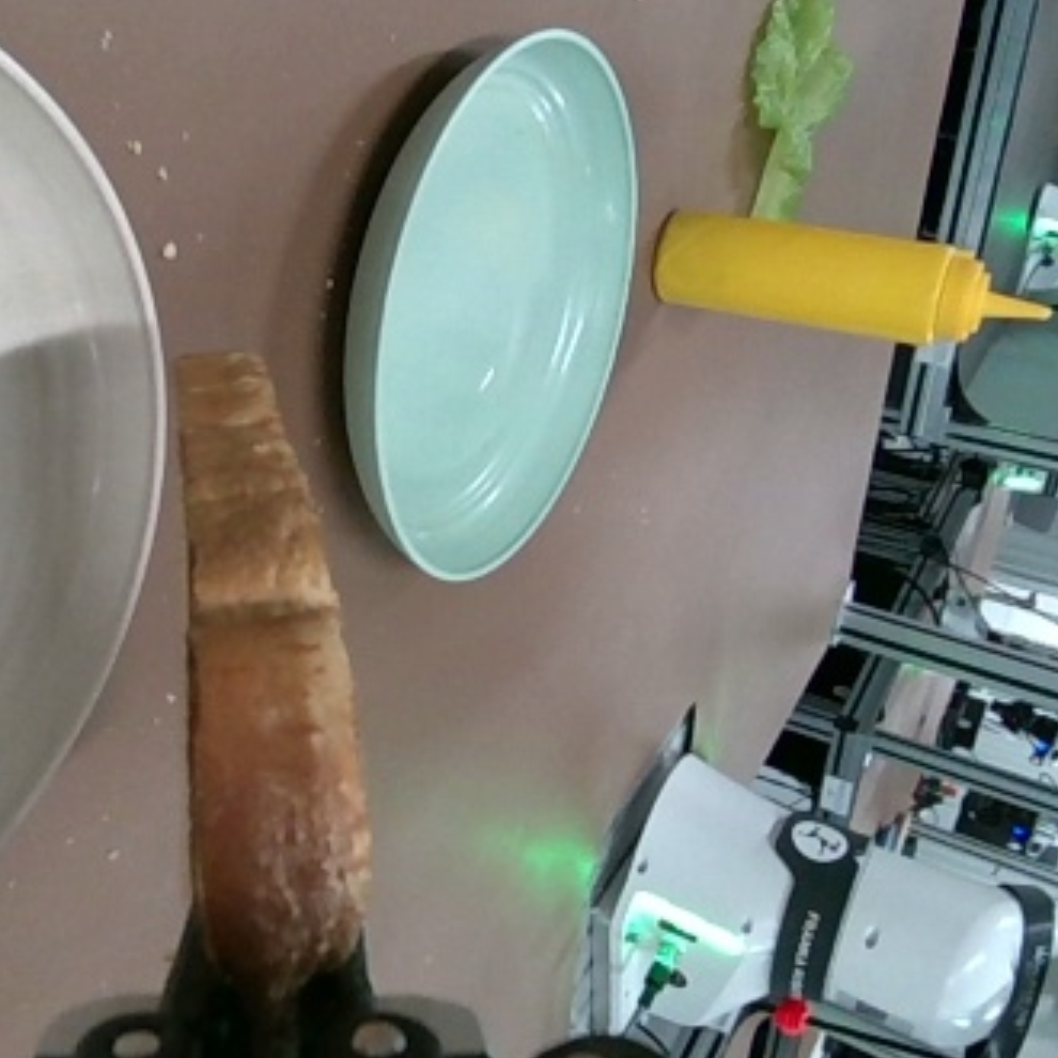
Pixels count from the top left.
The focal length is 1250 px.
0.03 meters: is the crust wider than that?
nope

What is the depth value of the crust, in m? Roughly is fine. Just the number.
0.13

